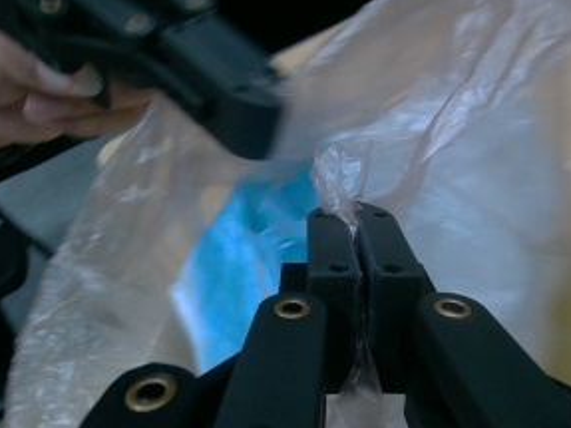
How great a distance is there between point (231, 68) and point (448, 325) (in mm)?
91

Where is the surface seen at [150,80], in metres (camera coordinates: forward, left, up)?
(0.128, 0.039, 0.039)

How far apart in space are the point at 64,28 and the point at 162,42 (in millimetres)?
29

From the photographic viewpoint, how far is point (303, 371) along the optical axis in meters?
0.058

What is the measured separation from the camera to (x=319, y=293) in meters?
0.080

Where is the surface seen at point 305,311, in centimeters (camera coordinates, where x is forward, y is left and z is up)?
(7.3, -0.3, -1.7)

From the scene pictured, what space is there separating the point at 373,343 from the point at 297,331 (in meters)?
0.021

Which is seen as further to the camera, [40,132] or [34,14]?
[40,132]

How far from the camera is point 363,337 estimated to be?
0.274 feet

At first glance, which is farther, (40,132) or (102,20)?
(40,132)

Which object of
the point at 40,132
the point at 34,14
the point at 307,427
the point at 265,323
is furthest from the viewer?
the point at 40,132

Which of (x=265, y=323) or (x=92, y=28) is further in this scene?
(x=92, y=28)

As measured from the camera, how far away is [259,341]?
0.064 metres

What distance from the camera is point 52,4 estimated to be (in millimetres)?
124

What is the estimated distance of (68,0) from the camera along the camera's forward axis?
4.97 inches

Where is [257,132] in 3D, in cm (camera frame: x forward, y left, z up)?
(11.6, 0.7, 2.2)

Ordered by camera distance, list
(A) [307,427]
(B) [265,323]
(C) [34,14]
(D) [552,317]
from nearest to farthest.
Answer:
(A) [307,427]
(B) [265,323]
(C) [34,14]
(D) [552,317]

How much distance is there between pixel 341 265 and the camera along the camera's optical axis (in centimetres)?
8.3

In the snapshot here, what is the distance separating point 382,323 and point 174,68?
9.2 centimetres

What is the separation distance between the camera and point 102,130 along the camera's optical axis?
0.195 metres

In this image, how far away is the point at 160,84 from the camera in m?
0.127

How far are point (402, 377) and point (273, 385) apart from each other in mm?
36
